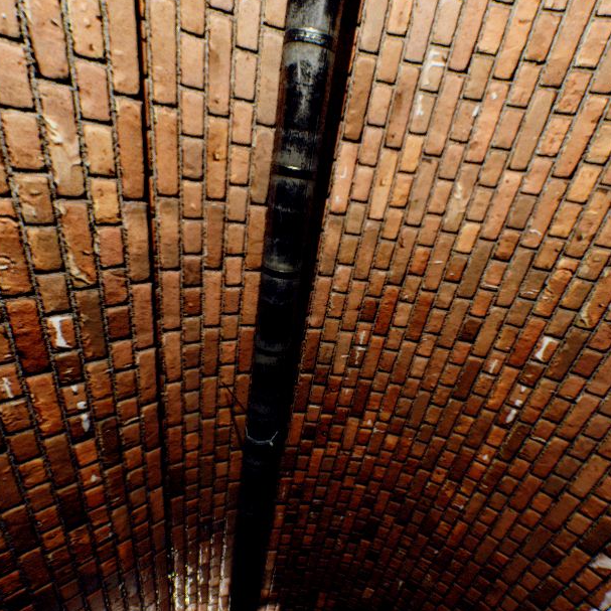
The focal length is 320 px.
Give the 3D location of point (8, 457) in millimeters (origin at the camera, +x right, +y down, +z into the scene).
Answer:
(-1141, 586, 1248)

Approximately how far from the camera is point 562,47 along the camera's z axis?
48.6 inches

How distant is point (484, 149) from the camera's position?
1408 millimetres

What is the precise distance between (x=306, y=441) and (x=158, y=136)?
1924mm

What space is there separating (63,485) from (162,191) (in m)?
1.37

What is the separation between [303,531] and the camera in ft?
8.69

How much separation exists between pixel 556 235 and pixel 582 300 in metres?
0.35

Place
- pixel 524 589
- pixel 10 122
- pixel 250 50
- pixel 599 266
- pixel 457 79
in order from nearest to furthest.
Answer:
1. pixel 10 122
2. pixel 250 50
3. pixel 457 79
4. pixel 599 266
5. pixel 524 589

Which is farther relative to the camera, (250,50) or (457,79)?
(457,79)

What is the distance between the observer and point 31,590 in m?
1.58

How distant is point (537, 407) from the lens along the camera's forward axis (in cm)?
177

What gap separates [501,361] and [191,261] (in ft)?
5.57

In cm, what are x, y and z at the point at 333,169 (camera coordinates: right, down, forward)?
(13, -61, 144)

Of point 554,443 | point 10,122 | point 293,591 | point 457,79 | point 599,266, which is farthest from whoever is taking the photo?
point 293,591

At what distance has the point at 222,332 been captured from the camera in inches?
66.2

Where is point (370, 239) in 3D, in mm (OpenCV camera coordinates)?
(327, -329, 1599)

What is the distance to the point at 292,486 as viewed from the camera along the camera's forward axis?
2392 millimetres

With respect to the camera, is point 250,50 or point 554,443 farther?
point 554,443

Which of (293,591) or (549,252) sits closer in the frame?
(549,252)

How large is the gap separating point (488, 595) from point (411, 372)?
1.88 metres

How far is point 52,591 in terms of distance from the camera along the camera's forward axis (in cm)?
166

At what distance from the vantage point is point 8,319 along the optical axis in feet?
3.49

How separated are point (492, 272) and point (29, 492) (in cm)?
232
